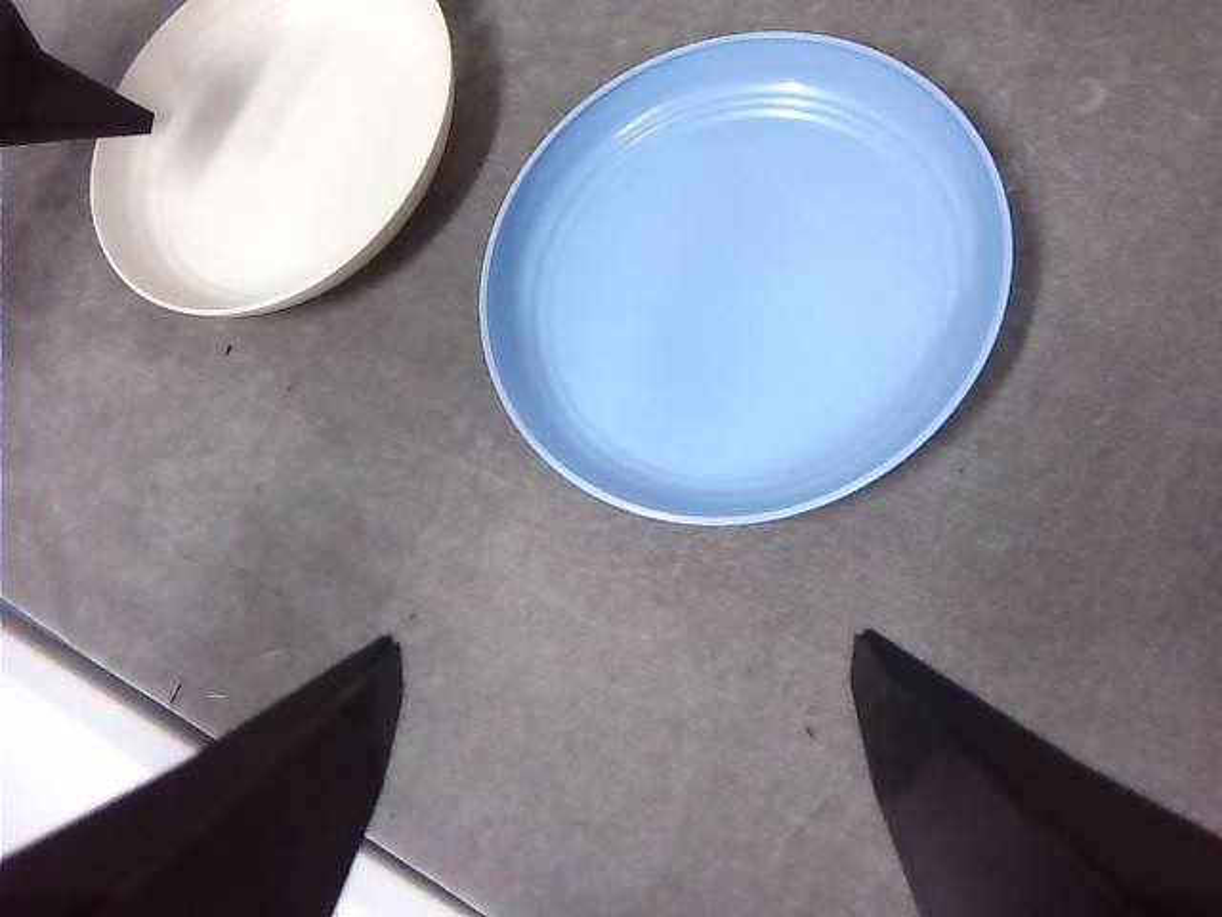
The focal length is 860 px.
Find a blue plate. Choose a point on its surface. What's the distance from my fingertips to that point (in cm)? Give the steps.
Where the fingertips would meet: at (633, 662), depth ≈ 12.3 cm
Blue plate: at (747, 277), depth ≈ 34.5 cm
Ahead = object depth - fingertip depth = 34.5 - 12.3 = 22.2 cm
Right of the fingertips ≈ 4.8 cm
Down from the fingertips ≈ -10.1 cm
Straight-line distance = √(ahead² + right² + down²) = √(22.2² + 4.8² + (-10.1)²) = 24.9 cm
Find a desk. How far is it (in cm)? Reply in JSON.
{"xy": [631, 631], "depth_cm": 32.5}
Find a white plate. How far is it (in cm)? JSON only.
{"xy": [277, 153], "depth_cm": 42.7}
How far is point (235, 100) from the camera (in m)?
0.45
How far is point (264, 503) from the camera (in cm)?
38.5
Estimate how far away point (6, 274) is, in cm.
47.5
